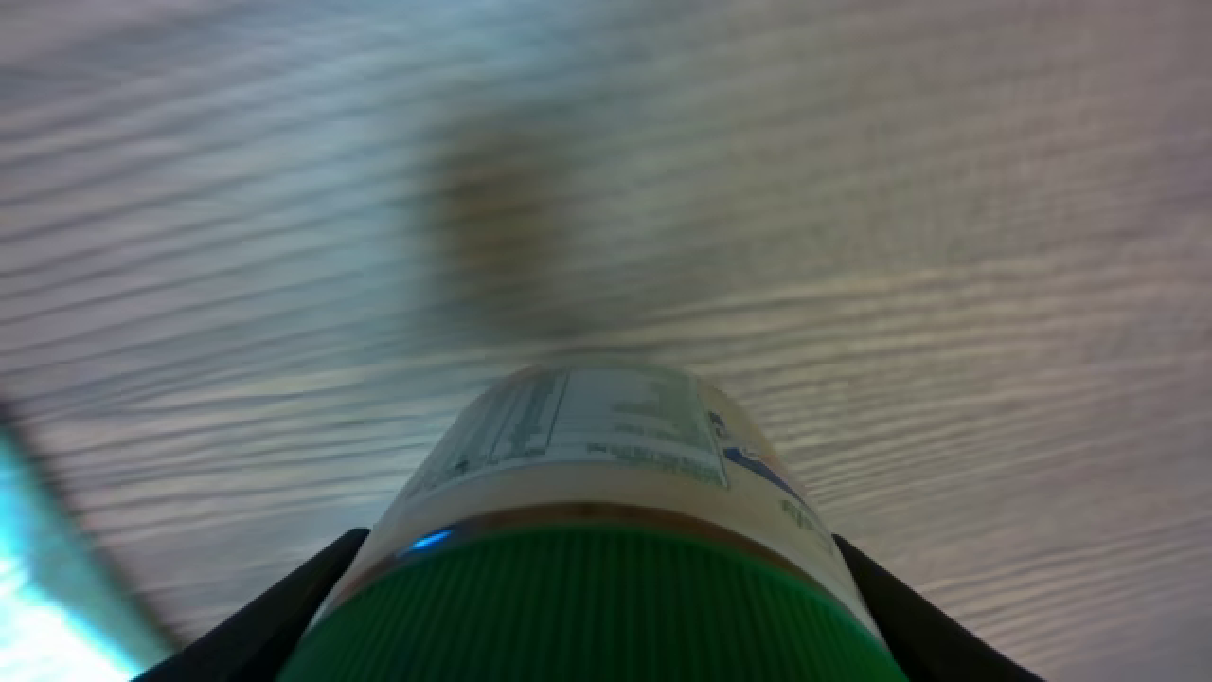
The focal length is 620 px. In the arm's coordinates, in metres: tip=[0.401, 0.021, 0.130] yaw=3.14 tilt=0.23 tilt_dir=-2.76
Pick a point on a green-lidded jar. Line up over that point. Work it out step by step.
Green-lidded jar: at (599, 546)
Going straight down, the gripper lands at: (523, 313)
Error right in the picture ≈ -0.005 m, after correcting for the viewing angle (in raw pixels, the point is right of the landing spot)
Error up in the picture ≈ 0.024 m, after correcting for the viewing angle (in raw pixels, the point is below the landing spot)
Picture right, in the arm's axes = (cos(yaw), sin(yaw)) = (cos(3.14), sin(3.14)) = (-1.000, 0.002)
Picture up, in the arm's axes = (-sin(yaw), cos(yaw)) = (-0.002, -1.000)
Move = error right × picture right + error up × picture up = -0.005 × (-1.000, 0.002) + 0.024 × (-0.002, -1.000) = (0.005, -0.024) m
Target = tip + move = (0.401, 0.021) + (0.005, -0.024) = (0.406, -0.003) m
Length of the move = √(0.005² + (-0.024)²) = 0.025 m
Lined up before the move (within 0.02 m)? 0.025 ≥ 0.02, so no
